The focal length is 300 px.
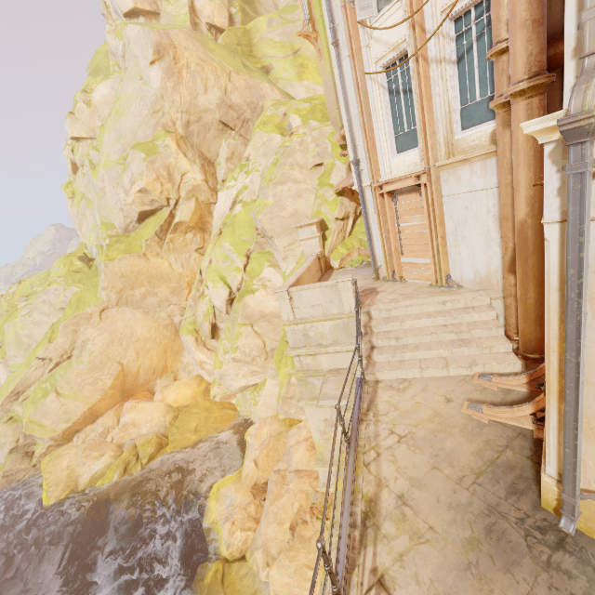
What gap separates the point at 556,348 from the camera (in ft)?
10.5

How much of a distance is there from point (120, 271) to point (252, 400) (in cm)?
1192

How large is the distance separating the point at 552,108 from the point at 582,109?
5.20 metres

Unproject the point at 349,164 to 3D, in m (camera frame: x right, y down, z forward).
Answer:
(2.58, -6.66, 14.86)

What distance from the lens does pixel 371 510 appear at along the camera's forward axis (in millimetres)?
4496

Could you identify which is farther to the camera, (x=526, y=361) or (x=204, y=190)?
(x=204, y=190)

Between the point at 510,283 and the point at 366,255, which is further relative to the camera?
the point at 366,255

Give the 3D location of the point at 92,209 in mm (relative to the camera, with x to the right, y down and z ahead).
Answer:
(-15407, -6603, 22359)

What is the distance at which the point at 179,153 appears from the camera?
18422 millimetres

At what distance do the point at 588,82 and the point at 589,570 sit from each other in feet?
16.0

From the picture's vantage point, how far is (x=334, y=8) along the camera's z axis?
9.25 m

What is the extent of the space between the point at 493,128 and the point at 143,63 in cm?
1942

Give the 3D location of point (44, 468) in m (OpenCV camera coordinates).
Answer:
(-15.87, 10.69, 18.64)

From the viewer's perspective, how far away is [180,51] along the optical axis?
17.2 m

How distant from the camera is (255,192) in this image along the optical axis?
18469 millimetres

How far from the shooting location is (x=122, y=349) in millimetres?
20719

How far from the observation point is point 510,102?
5.54m

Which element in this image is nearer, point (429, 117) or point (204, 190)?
point (429, 117)

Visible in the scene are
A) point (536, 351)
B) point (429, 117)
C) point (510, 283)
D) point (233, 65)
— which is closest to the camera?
point (536, 351)

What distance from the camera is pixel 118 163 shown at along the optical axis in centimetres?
1939

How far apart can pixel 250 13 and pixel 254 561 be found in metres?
34.7

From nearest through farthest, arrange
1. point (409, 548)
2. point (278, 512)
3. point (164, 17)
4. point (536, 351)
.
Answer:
point (409, 548)
point (536, 351)
point (278, 512)
point (164, 17)

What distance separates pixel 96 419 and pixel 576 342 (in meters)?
25.3
